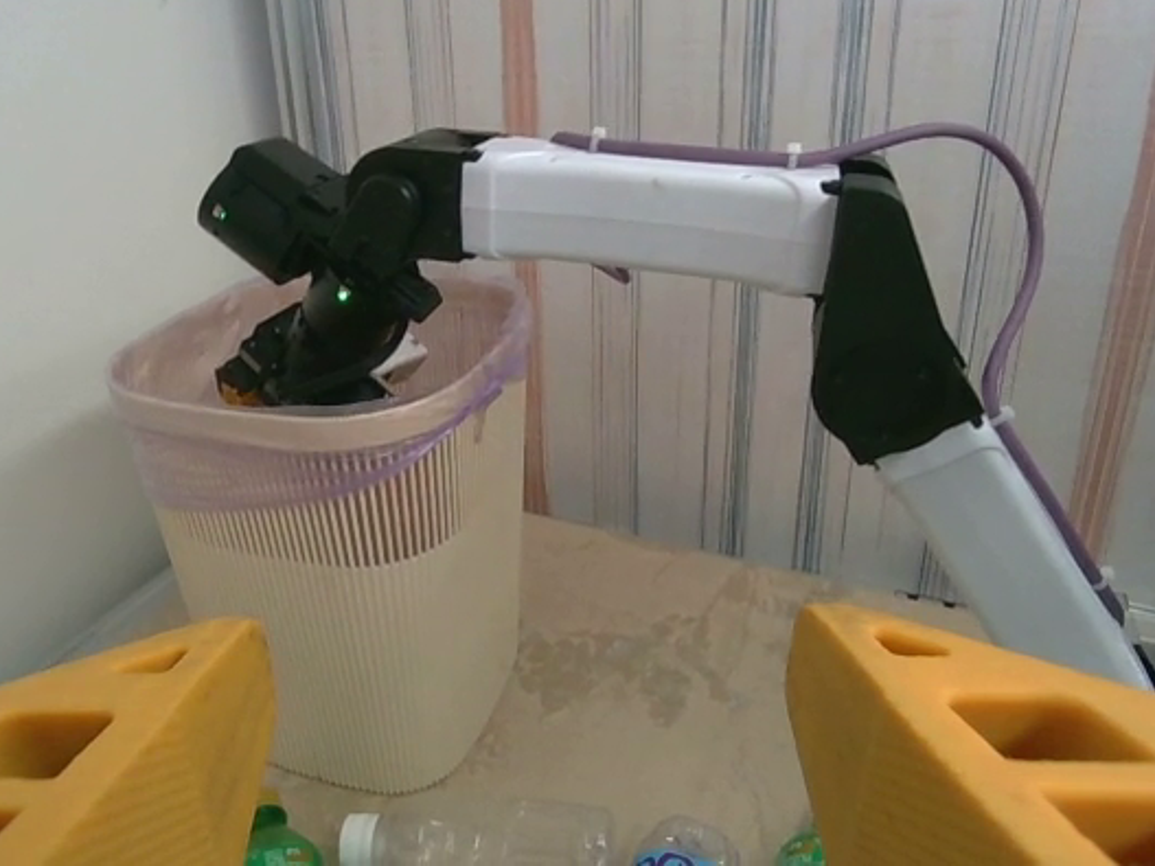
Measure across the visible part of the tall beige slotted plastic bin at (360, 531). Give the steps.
Real size: about 23.8 cm
Edges: (163, 532), (518, 532)
Apparent size = 518 - 163 = 355 px
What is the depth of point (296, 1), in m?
0.876
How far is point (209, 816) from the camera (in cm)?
7.7
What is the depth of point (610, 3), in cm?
75.8
